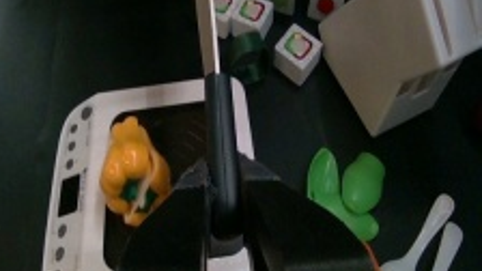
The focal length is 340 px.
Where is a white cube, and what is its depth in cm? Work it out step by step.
Location: (298, 52)
Opposite edges: (279, 41), (313, 66)
Apparent size = sqrt((313 - 279)^2 + (66 - 41)^2) = 42 px
Actual size ≈ 3.9 cm
Distance from the camera = focal length * actual size / apparent size = 340 * 3.9 / 42 = 31.6 cm
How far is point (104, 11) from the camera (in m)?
0.42
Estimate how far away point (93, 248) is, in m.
0.26
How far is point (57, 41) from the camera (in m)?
0.40
